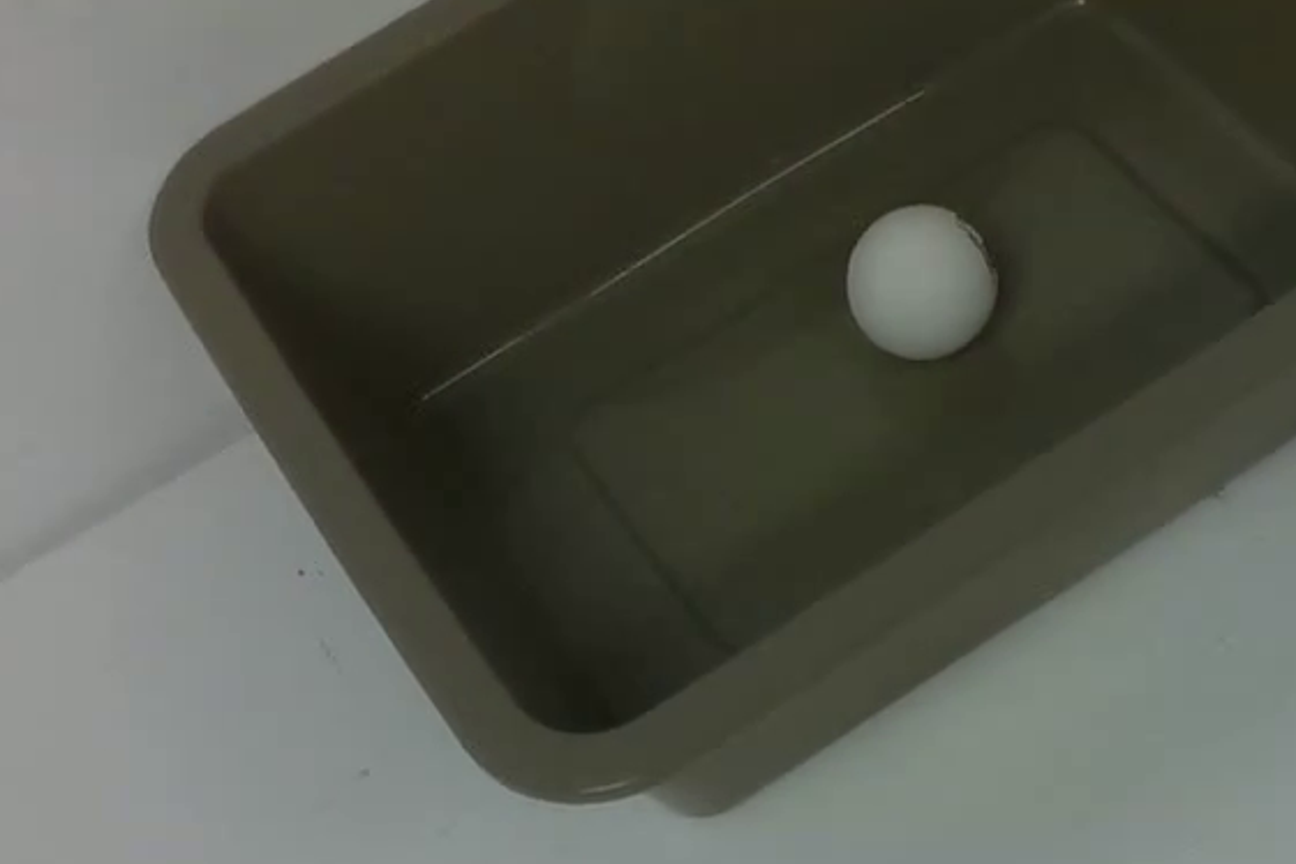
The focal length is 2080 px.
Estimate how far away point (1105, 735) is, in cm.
50.3
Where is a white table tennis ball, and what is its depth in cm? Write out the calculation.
Location: (918, 259)
Edge pixels: (922, 206), (922, 361)
Apparent size = 361 - 206 = 155 px
Physical size ≈ 4.0 cm
Distance from the camera = focal length · physical size / apparent size = 2080 · 4.0 / 155 = 53.7 cm
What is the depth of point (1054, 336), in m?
0.565
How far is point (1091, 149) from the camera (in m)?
0.596
